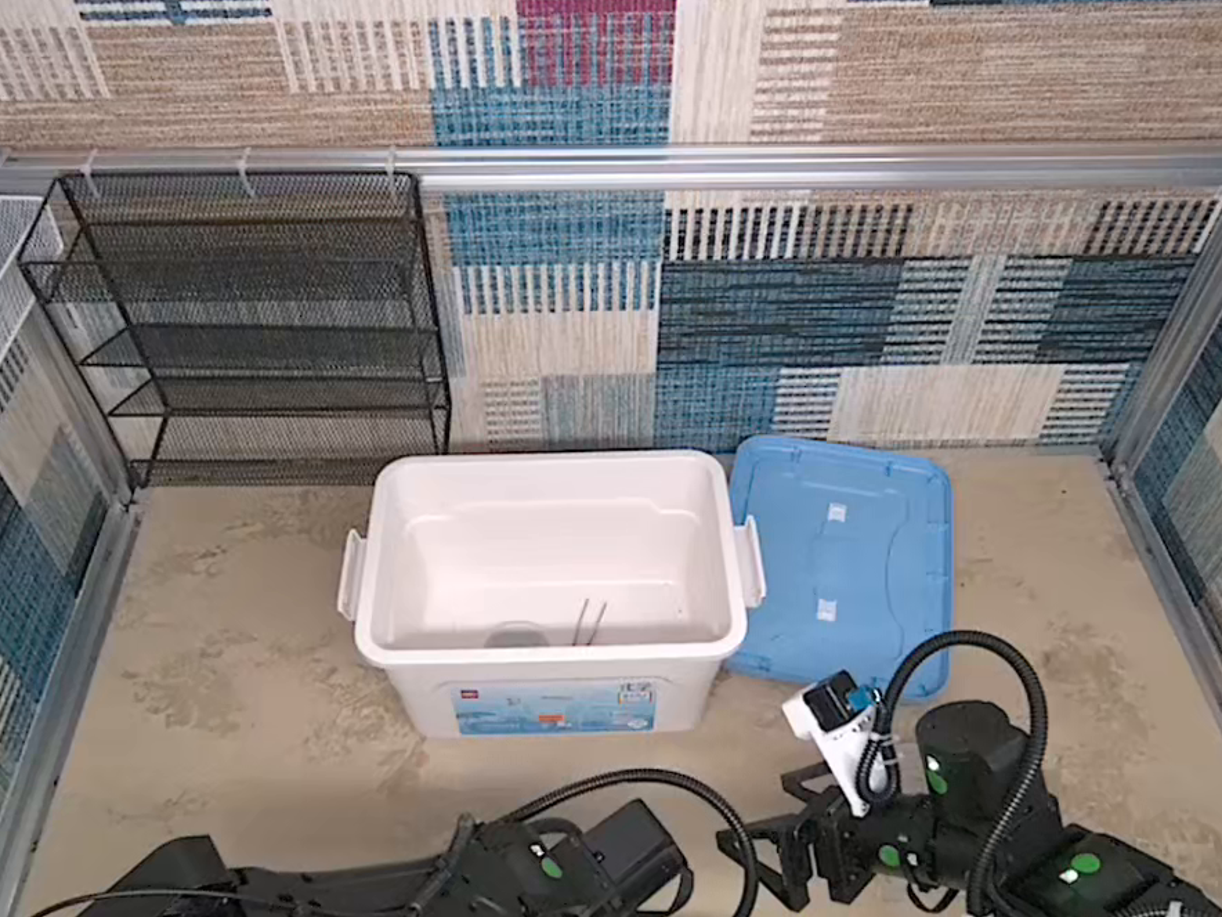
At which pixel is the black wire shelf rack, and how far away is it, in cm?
(216, 321), 111.7 cm
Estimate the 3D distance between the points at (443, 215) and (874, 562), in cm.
57.6
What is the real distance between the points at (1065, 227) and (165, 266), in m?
0.916
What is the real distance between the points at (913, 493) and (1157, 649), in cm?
29.9
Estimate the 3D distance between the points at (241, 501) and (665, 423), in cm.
50.3
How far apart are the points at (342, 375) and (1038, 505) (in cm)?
80.9
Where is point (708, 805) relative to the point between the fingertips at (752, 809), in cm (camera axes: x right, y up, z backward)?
-4.5, 2.4, 9.2
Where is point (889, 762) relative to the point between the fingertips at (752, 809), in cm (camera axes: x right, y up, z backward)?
8.0, 5.3, 8.8
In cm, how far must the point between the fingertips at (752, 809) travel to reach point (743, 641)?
14.0
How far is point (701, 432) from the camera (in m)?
1.263
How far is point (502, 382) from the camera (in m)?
1.194
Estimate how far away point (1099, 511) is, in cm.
120.7
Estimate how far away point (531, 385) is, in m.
1.201
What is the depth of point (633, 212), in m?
1.039
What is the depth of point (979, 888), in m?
0.620
